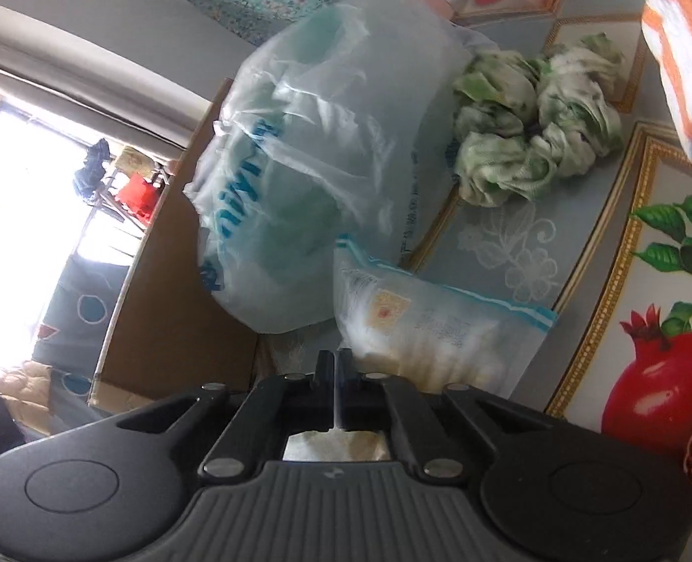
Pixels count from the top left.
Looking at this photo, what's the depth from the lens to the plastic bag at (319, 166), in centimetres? 15.5 cm
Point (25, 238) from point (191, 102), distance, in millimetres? 1863 mm
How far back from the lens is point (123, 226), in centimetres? 253.3 cm
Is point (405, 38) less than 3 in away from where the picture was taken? no
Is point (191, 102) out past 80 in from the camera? no
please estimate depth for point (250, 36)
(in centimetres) 170.4 cm
